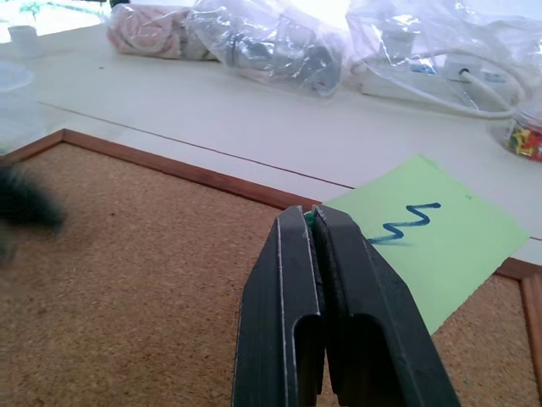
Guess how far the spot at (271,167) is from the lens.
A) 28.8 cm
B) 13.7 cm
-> A)
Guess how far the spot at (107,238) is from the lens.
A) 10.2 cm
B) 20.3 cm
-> B)
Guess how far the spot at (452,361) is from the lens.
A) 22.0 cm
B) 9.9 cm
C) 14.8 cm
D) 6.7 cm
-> C)
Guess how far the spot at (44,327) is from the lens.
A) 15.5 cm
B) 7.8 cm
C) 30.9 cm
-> A)
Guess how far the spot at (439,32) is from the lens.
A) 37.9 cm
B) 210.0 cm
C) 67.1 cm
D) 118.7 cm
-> A)
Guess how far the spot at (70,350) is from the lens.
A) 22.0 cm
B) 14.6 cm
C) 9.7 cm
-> B)
